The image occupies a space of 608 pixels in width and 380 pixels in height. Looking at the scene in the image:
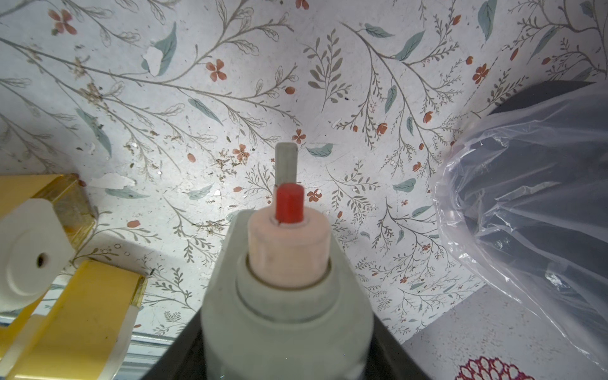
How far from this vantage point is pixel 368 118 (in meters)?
0.205

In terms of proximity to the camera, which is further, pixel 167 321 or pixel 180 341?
pixel 167 321

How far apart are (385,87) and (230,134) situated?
0.145 metres

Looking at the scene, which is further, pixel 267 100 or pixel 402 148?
pixel 402 148

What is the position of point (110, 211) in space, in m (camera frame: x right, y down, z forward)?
(-0.158, 0.019, 0.188)

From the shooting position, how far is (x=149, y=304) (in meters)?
0.256

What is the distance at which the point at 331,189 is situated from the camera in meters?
0.236

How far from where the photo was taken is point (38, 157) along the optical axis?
155 mm

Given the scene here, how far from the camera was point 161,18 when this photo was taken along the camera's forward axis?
0.444 feet

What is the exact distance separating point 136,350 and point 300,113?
366 millimetres

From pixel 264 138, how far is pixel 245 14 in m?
0.083

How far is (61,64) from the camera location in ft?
0.440

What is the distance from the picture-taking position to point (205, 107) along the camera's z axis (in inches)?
6.55

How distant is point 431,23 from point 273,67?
138 mm

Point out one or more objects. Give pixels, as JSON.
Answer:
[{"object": "sharpener", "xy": [286, 295]}]

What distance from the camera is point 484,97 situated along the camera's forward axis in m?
0.227

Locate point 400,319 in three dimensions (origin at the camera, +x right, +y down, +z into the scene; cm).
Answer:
(24.4, 27.0, 46.5)

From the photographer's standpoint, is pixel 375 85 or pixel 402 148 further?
pixel 402 148
